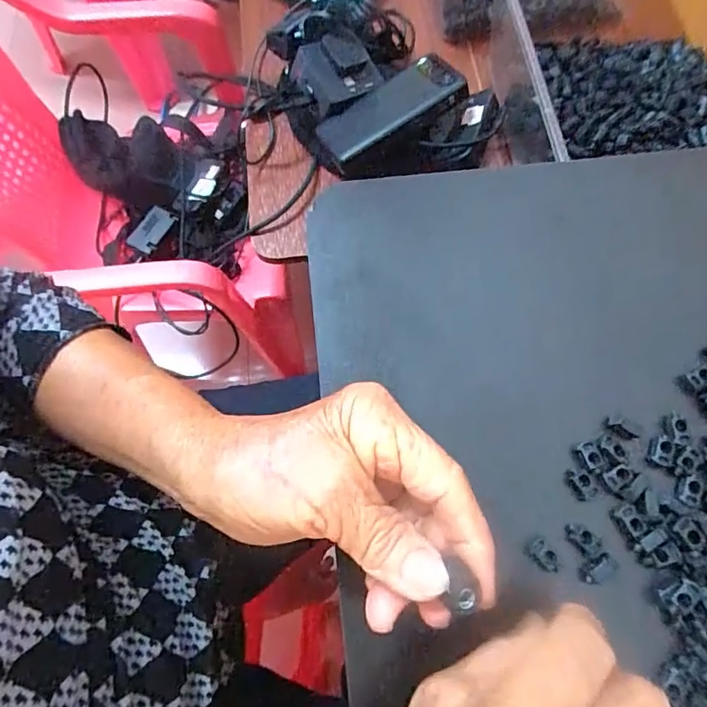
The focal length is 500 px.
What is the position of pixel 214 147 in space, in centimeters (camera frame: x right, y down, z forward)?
(-22.6, -33.6, 81.0)

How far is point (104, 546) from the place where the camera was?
279mm

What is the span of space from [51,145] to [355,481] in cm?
80.0

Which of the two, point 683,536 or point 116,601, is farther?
point 116,601

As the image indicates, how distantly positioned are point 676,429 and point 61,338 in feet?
1.05

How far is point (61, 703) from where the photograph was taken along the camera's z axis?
0.22m

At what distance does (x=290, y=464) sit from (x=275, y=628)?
0.61m

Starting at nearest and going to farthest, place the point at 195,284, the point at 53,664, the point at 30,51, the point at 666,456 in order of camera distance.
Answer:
1. the point at 53,664
2. the point at 666,456
3. the point at 195,284
4. the point at 30,51

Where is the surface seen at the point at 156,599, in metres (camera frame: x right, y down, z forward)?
(-0.106, 0.132, 0.284)

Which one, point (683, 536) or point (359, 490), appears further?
point (683, 536)

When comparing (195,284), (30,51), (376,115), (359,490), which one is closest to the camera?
(359,490)

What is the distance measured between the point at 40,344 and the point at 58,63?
58.22 inches

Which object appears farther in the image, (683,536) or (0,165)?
(0,165)

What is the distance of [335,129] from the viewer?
1.762 feet

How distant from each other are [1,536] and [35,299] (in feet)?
0.43

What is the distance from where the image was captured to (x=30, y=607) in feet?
0.69

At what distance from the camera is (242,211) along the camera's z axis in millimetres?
798

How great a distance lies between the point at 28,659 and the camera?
206mm

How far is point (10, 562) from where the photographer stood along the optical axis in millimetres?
205

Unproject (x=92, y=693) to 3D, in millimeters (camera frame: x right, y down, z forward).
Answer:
(-116, 152, 238)

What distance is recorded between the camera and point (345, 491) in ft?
0.60

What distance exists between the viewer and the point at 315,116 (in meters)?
0.55

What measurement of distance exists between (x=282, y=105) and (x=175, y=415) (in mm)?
464
